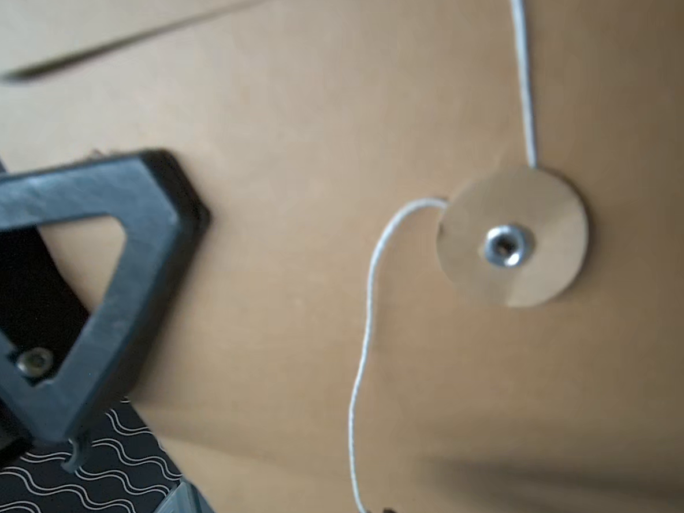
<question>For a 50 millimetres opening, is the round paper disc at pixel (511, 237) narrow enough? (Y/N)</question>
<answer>Y.</answer>
